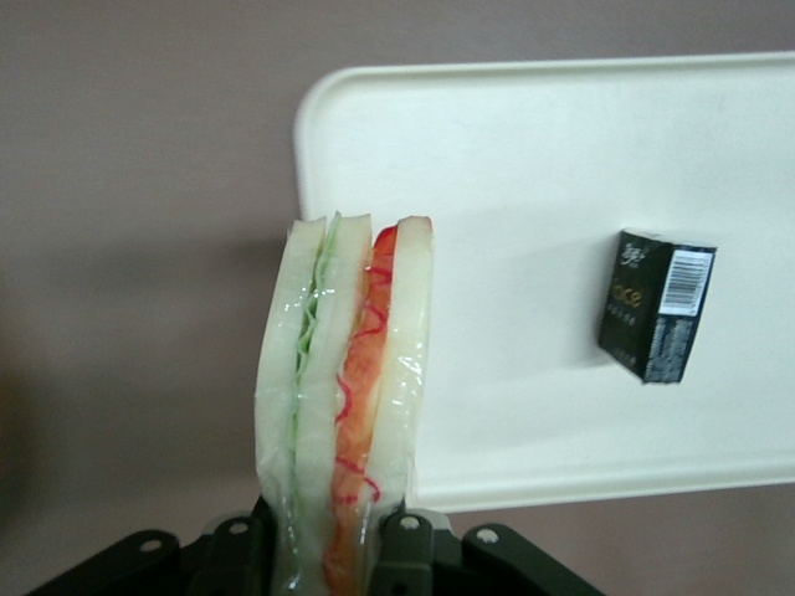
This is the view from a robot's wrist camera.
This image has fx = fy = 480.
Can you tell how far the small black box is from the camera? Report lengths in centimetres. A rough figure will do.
24 centimetres
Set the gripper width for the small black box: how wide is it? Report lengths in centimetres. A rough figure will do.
5 centimetres
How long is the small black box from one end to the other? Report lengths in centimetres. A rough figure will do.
7 centimetres
